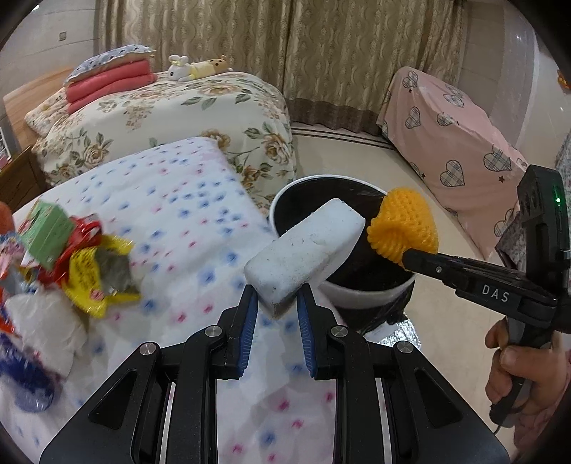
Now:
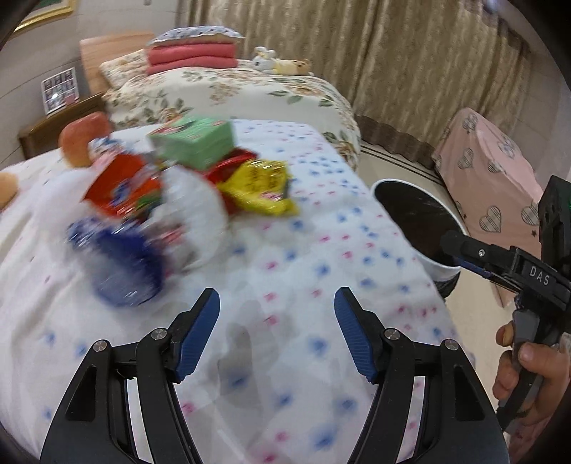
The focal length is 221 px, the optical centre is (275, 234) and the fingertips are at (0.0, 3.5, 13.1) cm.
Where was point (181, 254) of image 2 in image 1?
[51, 367]
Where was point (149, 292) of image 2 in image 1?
[48, 399]
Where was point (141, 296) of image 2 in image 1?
[44, 403]
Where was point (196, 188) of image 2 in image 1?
[29, 313]
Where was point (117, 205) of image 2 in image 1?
[8, 323]
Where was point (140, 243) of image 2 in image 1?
[21, 367]
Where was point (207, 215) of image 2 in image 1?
[47, 334]
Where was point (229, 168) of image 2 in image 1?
[66, 262]
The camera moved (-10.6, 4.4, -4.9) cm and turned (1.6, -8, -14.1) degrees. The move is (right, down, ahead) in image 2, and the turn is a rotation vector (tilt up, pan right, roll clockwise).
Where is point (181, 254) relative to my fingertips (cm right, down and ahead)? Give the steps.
In image 1: (51, 367)
Lens distortion: too large to triangulate
Estimated depth ≈ 14.1 cm
Right of the camera ≈ -6.4 cm
Down from the camera ≈ 1.4 cm
From the fingertips = (right, down, depth) - fingertips = (-6.4, 1.4, 14.1) - (0.0, 3.5, 13.1) = (-6.4, -2.1, 1.0) cm
Between the fingers? no
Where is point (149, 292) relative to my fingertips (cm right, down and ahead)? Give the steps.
In image 1: (48, 399)
Lens distortion: too large to triangulate
Estimated depth ≈ 12.1 cm
Right of the camera ≈ -8.0 cm
Down from the camera ≈ 3.7 cm
From the fingertips = (right, down, depth) - fingertips = (-8.0, 3.7, 12.1) - (0.0, 3.5, 13.1) = (-8.0, 0.2, -1.0) cm
Between the fingers? no
